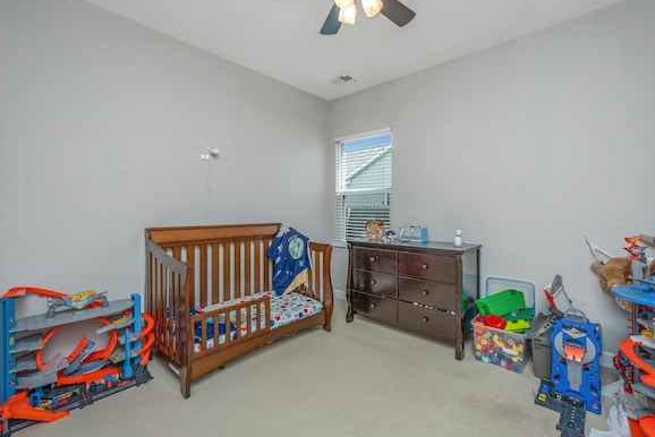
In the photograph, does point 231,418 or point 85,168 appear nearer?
point 231,418

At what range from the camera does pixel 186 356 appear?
200cm

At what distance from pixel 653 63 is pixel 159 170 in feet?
12.8

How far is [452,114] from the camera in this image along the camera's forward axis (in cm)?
305

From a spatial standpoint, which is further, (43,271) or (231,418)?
(43,271)

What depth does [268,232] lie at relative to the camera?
3.39 metres

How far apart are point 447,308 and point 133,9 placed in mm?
3467

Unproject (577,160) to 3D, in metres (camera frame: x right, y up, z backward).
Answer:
(2.01, 0.47, -2.37)

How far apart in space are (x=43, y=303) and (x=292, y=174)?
2540 millimetres

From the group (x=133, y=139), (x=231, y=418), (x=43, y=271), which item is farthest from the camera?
(x=133, y=139)

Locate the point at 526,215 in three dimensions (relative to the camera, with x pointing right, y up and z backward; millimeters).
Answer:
(1767, 25, -2621)

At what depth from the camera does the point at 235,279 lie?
10.1ft

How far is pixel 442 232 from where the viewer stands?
3144 mm

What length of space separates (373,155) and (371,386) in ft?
8.66

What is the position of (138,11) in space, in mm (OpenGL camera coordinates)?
(-1474, 1621, -2392)

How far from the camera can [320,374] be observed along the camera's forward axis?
226 cm

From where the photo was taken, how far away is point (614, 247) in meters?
2.22

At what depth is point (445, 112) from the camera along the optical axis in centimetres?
310

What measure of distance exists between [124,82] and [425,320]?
3.22 meters

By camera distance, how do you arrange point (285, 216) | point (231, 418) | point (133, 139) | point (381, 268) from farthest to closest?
point (285, 216), point (381, 268), point (133, 139), point (231, 418)

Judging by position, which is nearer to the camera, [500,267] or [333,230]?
[500,267]

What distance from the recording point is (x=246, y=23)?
8.17 ft

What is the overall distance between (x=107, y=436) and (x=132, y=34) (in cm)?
285
